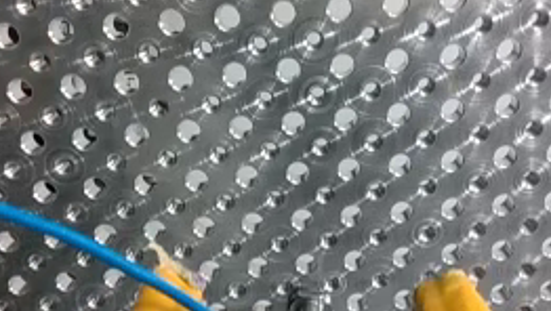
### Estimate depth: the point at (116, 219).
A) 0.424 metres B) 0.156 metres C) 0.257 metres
C) 0.257 metres

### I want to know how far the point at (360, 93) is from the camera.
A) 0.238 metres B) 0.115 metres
A) 0.238 metres

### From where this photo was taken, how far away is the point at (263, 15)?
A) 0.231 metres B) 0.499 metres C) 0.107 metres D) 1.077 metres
A) 0.231 metres

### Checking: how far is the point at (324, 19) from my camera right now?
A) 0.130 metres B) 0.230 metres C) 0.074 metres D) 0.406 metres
B) 0.230 metres

